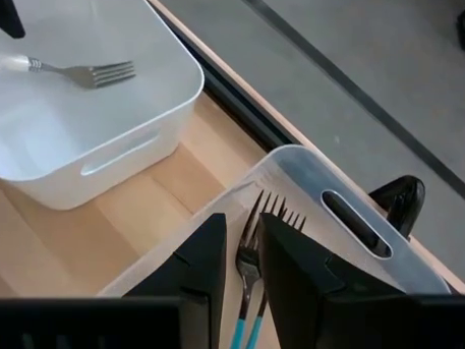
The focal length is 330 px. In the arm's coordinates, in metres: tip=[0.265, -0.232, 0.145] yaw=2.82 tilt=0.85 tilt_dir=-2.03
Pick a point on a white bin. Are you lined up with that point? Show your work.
White bin: pixel (70, 136)
Spot straight below the gripper: (199, 291)
Error right in the picture ≈ -0.109 m
Error up in the picture ≈ 0.112 m
Picture right, in the arm's axes = (cos(yaw), sin(yaw)) = (cos(2.82), sin(2.82)) = (-0.949, 0.316)
Picture up, in the arm's axes = (-sin(yaw), cos(yaw)) = (-0.316, -0.949)
Move = error right × picture right + error up × picture up = -0.109 × (-0.949, 0.316) + 0.112 × (-0.316, -0.949) = (0.068, -0.141) m
Target = tip + move = (0.265, -0.232) + (0.068, -0.141) = (0.333, -0.373) m
Length of the move = √(0.068² + (-0.141)²) = 0.157 m
Lined up (within 0.02 m)? 0.157 ≥ 0.02, so no
